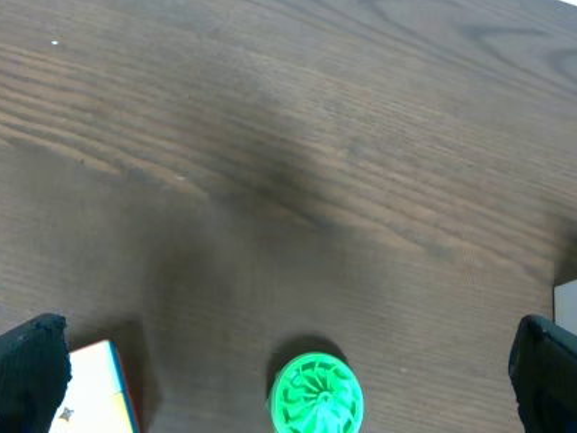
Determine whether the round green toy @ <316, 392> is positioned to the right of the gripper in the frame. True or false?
True
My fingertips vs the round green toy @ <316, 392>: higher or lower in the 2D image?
Higher
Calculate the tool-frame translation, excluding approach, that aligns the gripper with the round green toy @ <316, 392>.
Right by 0.018 m / down by 0.146 m
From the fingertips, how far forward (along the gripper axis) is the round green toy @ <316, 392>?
Roughly 0.105 m
